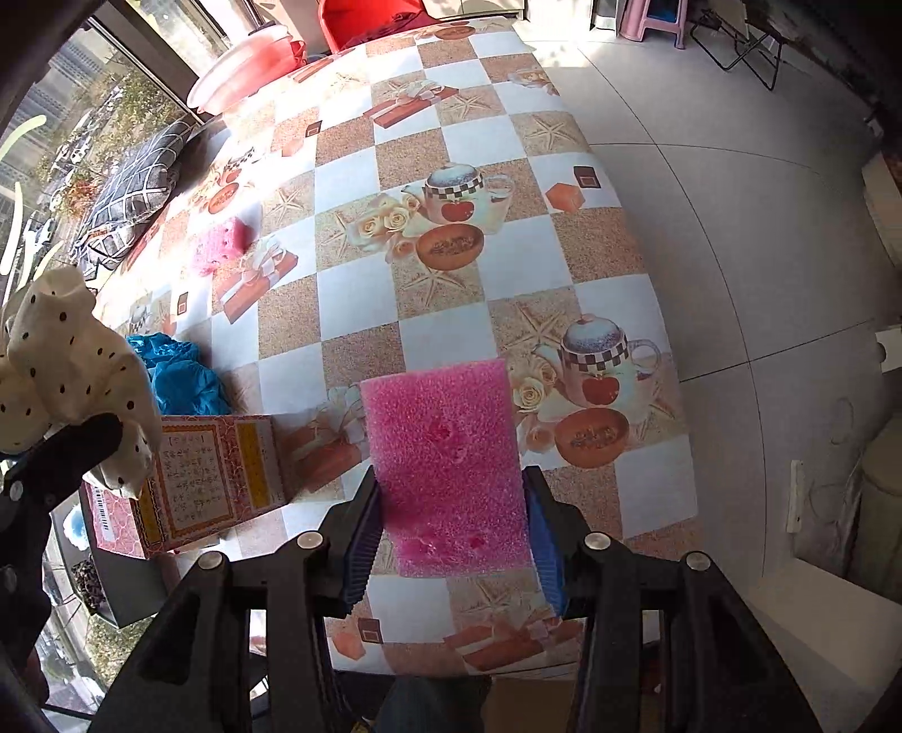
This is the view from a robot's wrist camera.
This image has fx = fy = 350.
Which direction, left or right, would you tug the red patterned box at (214, 477) to get it farther from the middle of the image? Format: JSON
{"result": "left"}
Would the test x < width / 2 evaluate to true for the blue cloth at (186, 388)? Format: JSON
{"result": "yes"}
